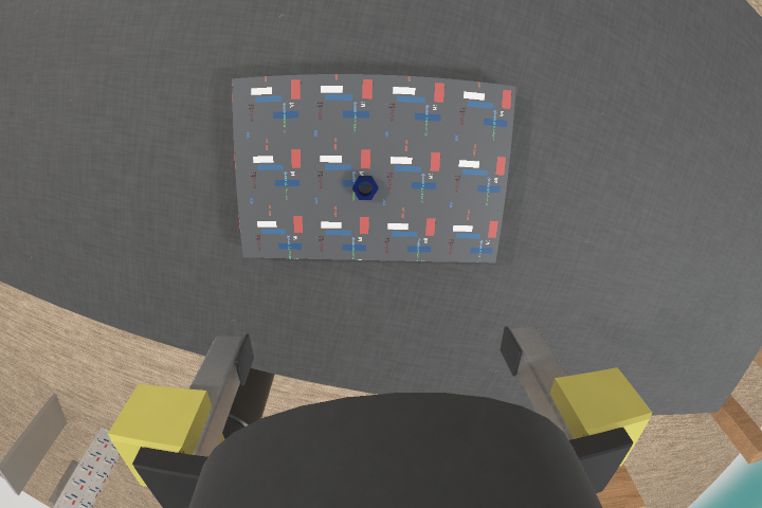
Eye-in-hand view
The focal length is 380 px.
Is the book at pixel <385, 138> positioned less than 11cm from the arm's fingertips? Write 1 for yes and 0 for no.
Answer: 0
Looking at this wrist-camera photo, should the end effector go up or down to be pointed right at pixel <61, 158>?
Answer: Up
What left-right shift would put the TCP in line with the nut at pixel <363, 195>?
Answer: 0.3cm left
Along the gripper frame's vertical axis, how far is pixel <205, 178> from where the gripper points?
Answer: 0.7cm up
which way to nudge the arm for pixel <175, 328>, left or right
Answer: Left
